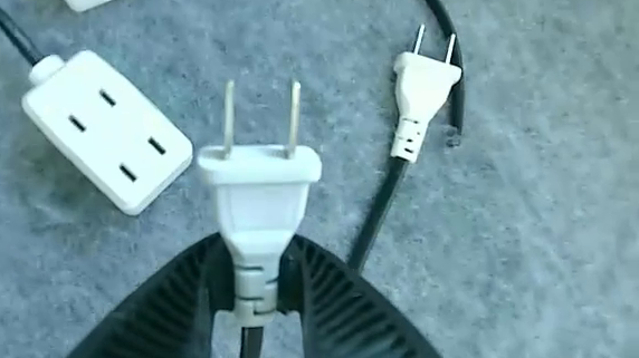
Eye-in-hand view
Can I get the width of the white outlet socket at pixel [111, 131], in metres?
0.030m wide.
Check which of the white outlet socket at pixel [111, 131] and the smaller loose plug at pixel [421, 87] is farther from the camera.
The smaller loose plug is further.
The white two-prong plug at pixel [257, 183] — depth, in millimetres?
I'd say 106mm.
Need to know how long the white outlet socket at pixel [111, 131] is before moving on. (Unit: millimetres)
57mm, roughly.
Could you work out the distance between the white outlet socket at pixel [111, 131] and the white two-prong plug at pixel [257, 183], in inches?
~2.9in
